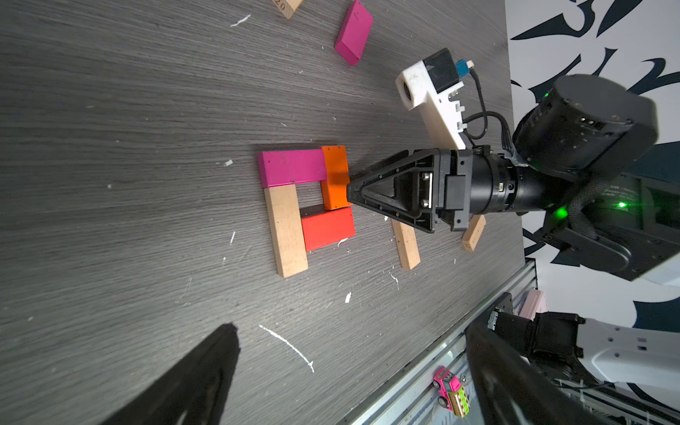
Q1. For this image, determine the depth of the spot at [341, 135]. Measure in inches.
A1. 10.5in

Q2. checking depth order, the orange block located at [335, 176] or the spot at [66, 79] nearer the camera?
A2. the spot at [66, 79]

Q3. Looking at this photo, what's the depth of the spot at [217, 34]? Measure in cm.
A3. 19.2cm

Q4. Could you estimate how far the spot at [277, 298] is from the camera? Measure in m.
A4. 0.216m

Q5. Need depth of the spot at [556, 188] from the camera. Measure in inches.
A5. 8.8in

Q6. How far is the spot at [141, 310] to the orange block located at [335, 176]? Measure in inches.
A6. 7.0in

